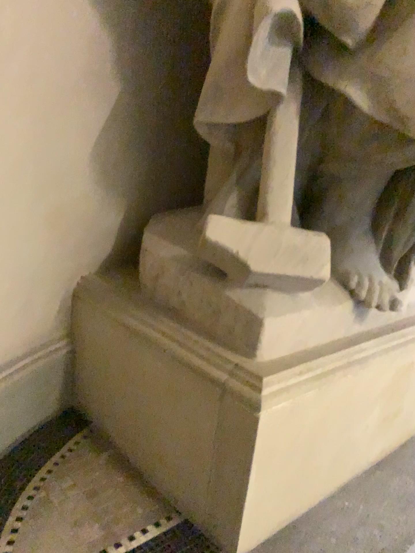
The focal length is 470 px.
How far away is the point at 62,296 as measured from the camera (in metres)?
1.75

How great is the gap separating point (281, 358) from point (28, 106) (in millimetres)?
1050

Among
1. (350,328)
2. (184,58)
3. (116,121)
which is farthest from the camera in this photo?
(184,58)

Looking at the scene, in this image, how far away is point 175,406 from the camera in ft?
4.47

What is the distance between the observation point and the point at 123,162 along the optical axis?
1.86 metres

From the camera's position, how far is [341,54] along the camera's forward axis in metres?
1.32

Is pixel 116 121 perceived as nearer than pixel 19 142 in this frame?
No

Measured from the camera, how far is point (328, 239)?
154 centimetres

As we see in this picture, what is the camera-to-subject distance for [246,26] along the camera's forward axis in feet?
4.43

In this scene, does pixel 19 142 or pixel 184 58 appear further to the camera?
pixel 184 58

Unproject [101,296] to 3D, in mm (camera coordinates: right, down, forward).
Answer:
(-384, 76, 1671)

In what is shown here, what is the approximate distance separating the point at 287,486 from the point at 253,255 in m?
0.67

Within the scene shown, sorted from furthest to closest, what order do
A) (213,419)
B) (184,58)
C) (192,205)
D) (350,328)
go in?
(192,205) > (184,58) > (350,328) > (213,419)

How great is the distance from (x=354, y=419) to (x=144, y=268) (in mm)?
861

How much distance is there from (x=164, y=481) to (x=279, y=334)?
0.60 meters

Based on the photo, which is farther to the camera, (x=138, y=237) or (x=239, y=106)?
(x=138, y=237)

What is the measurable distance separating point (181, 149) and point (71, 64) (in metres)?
0.69

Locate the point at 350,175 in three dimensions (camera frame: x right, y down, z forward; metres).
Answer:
(0.44, -0.31, 1.46)

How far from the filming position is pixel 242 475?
1.18 metres

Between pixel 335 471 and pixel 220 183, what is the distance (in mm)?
1055

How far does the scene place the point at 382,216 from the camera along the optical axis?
1508 millimetres

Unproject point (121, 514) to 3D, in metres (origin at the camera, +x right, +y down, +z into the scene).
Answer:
(-0.25, 0.69, 1.33)

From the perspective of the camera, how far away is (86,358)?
175 cm
